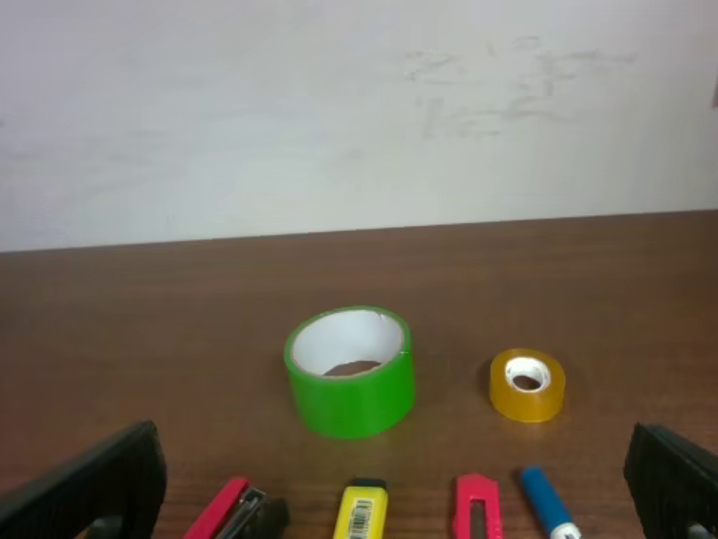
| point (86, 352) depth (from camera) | 46.9 centimetres |
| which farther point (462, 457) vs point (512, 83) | Point (512, 83) |
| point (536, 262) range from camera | 50.8 centimetres |
